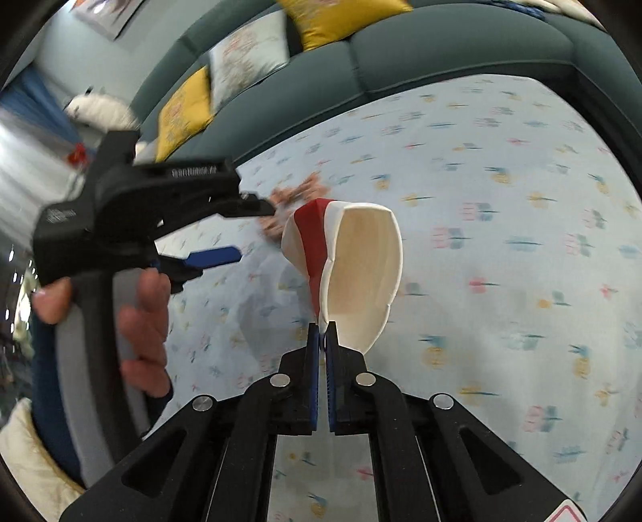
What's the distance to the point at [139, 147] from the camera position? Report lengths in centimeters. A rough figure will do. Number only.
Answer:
119
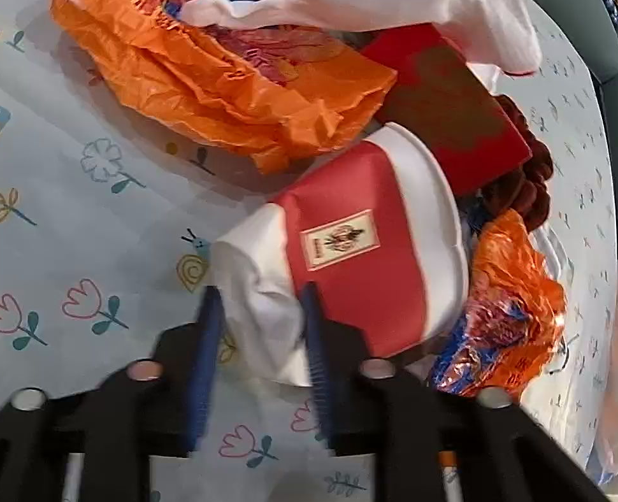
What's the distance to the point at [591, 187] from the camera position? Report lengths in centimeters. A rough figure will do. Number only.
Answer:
30
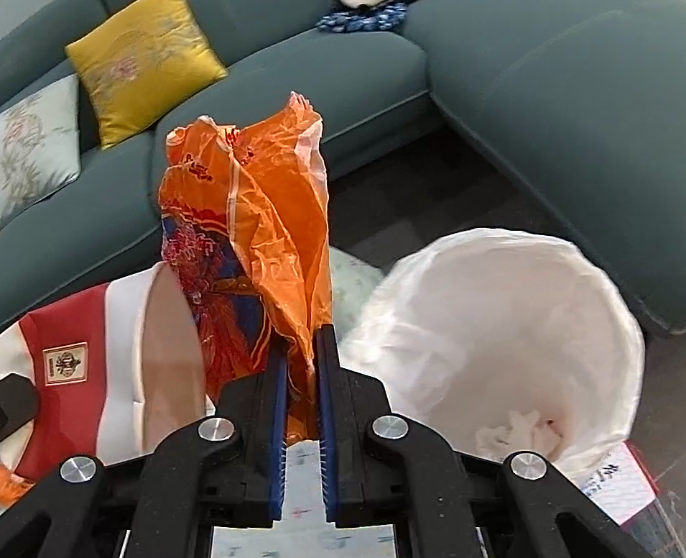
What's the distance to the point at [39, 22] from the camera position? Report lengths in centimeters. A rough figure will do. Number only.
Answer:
110
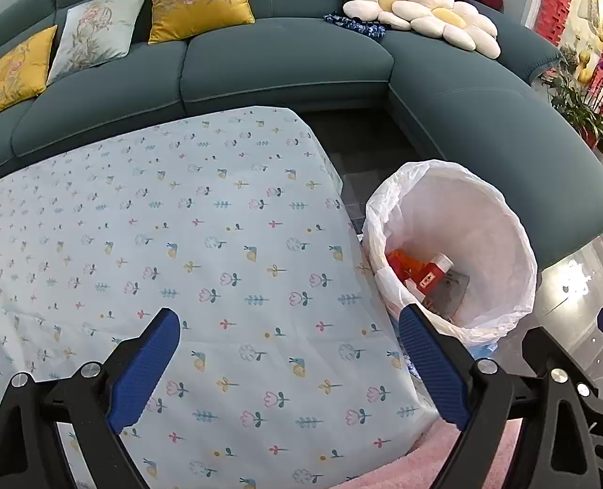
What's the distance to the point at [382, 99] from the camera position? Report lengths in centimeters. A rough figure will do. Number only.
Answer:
93
